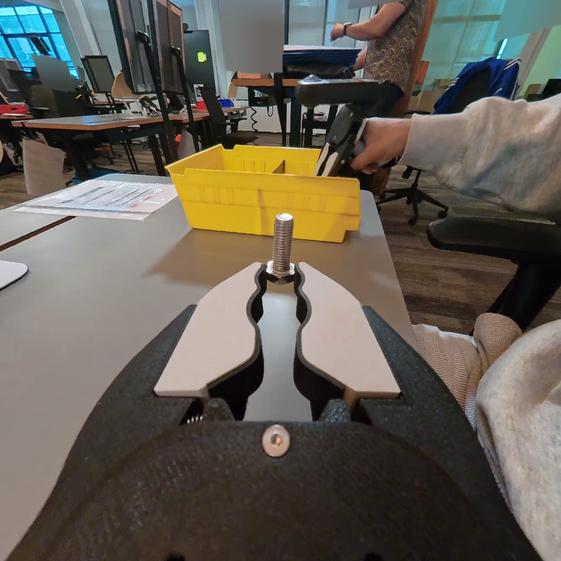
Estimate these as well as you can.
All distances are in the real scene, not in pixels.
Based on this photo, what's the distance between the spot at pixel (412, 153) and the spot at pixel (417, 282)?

about 1.306 m

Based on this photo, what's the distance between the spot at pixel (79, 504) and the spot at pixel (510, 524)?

about 0.077 m

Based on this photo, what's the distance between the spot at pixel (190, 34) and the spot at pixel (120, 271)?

about 6.589 m

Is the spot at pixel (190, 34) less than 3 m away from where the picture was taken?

no

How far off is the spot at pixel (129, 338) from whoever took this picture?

about 0.231 m

